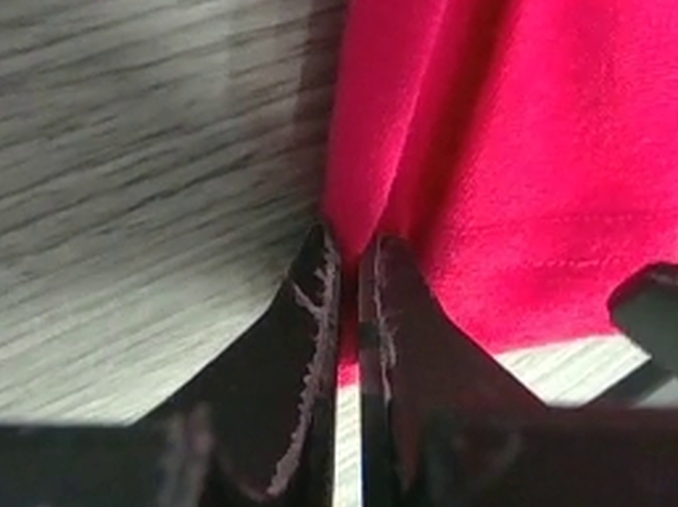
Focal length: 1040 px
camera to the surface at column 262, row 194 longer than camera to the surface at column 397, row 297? yes
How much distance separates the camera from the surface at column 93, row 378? about 13.9 cm
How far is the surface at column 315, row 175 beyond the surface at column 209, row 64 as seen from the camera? about 2.5 cm
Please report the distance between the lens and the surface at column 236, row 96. about 12.5 cm
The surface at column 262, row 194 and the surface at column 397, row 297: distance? about 3.4 cm
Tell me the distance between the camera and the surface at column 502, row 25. about 13.8 cm
